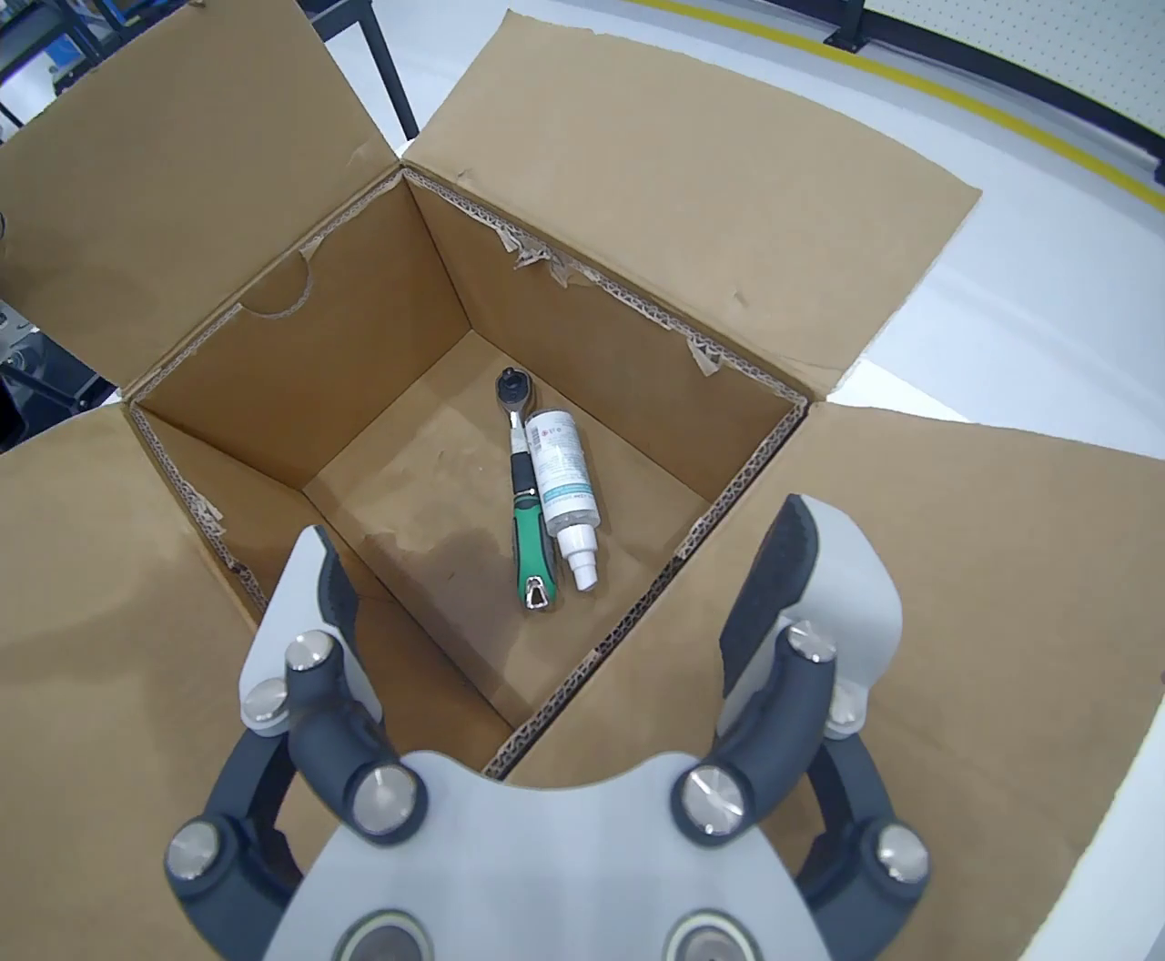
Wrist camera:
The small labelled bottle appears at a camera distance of 318 mm.
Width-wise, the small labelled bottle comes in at 35 mm.
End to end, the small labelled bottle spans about 131 mm.
